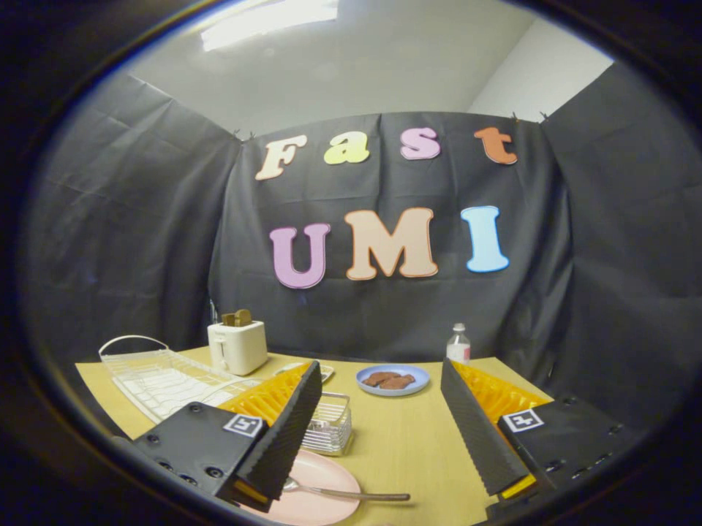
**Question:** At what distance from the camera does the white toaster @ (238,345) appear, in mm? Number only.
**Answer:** 596

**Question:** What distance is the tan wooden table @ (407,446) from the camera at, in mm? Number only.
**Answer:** 267

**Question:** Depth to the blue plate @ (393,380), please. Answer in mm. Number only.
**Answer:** 546

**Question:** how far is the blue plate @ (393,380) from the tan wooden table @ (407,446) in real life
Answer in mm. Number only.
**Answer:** 280

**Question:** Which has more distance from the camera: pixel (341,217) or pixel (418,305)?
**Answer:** pixel (341,217)

